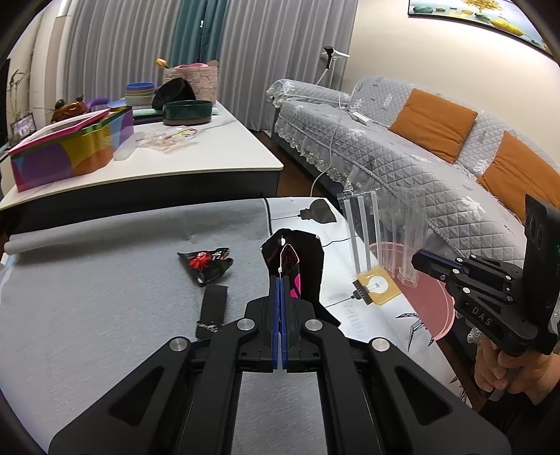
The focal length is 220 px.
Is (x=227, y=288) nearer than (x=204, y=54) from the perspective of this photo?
Yes

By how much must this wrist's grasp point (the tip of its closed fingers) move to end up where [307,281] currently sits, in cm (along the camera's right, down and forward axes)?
(1.8, 0.1, 1.0)

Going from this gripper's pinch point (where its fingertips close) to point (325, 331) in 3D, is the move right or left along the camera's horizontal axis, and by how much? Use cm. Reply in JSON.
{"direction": "right", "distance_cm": 1.7}

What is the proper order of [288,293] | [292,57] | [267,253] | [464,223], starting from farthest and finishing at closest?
1. [292,57]
2. [464,223]
3. [267,253]
4. [288,293]

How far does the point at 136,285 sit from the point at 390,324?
331 millimetres

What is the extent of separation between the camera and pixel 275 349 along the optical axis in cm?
7.0

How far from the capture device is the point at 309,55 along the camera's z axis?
1711 mm

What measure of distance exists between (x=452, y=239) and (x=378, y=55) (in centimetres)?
190.8

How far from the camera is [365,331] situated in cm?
22.7

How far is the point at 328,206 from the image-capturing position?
393 millimetres

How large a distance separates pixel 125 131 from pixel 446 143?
1387 mm

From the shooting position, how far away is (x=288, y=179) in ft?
4.133

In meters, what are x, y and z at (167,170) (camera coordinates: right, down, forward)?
(-0.159, -0.082, 0.267)

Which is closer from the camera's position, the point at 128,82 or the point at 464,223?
the point at 464,223

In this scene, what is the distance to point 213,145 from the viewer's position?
371mm

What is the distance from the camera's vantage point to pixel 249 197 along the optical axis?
33.6 centimetres

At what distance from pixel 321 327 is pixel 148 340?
0.669ft

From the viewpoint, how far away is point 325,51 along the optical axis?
5.421ft

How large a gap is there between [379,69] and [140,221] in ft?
7.063

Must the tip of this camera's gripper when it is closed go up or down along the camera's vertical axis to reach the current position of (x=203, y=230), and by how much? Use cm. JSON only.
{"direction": "up", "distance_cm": 3.2}

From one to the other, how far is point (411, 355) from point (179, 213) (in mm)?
363

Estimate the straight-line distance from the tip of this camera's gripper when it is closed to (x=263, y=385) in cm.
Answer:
12.6

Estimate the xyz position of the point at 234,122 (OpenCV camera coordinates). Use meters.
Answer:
(-0.131, -0.305, 0.560)

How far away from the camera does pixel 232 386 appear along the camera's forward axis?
0.161 feet

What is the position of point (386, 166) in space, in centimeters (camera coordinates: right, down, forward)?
(39.8, -23.1, 71.7)

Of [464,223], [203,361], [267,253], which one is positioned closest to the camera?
[203,361]

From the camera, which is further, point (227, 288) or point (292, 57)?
point (292, 57)
